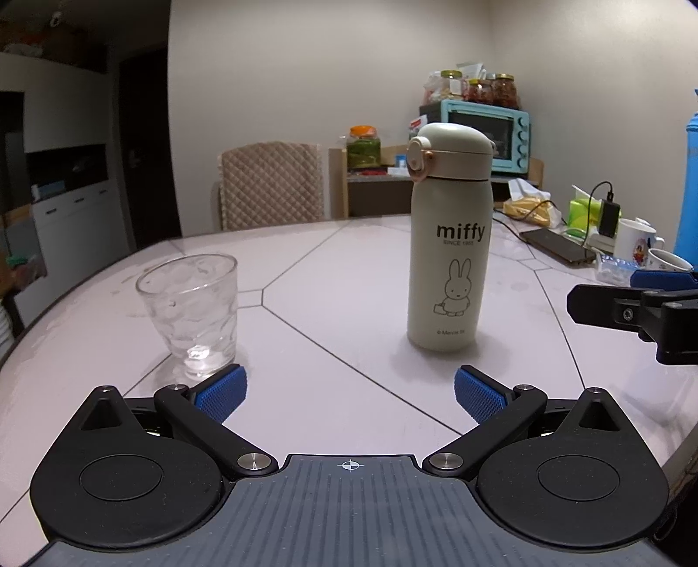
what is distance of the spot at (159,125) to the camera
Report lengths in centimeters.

approx. 234.6 cm

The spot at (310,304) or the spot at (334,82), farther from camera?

the spot at (334,82)

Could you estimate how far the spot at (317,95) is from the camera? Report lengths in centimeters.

approx. 127.7 cm

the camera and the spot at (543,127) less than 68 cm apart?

nope

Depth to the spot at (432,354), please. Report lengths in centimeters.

approx. 28.3 cm

